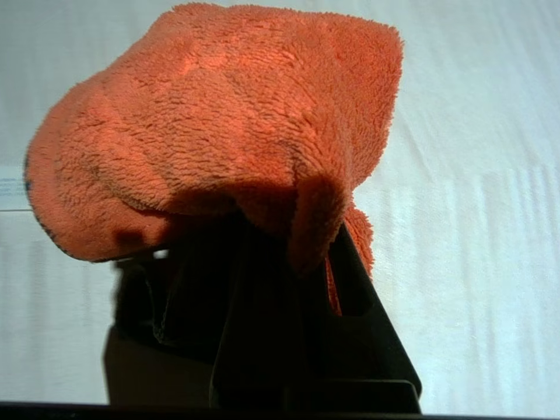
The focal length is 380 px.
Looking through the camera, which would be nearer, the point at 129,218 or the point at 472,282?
the point at 129,218

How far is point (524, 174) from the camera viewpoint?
0.191 m

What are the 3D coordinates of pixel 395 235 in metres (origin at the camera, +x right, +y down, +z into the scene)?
(0.053, 0.012, 0.177)

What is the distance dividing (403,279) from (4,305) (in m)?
0.171

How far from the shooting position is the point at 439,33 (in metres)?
0.195

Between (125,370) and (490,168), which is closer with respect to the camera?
(125,370)

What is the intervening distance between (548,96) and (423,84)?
0.219ft

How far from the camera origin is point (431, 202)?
7.15 inches

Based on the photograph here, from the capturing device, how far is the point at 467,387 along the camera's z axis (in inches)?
6.81

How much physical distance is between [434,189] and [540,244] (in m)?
0.058

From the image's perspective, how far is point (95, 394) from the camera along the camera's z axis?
15.0cm

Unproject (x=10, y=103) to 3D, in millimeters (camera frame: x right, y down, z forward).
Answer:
(-117, -47, 159)

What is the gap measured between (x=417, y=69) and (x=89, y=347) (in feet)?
0.645

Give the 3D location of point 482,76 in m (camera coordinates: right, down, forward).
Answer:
(0.101, -0.067, 0.195)

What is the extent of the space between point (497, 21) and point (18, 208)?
0.246 metres

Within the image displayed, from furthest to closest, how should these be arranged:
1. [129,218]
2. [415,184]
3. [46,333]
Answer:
[415,184] → [46,333] → [129,218]

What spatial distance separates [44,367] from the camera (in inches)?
5.79

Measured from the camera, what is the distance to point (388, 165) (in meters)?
0.181

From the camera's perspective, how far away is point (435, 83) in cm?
19.0

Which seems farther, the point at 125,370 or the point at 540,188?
the point at 540,188

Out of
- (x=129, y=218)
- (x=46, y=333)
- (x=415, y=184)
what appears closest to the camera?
(x=129, y=218)

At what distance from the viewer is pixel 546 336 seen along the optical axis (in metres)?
0.181
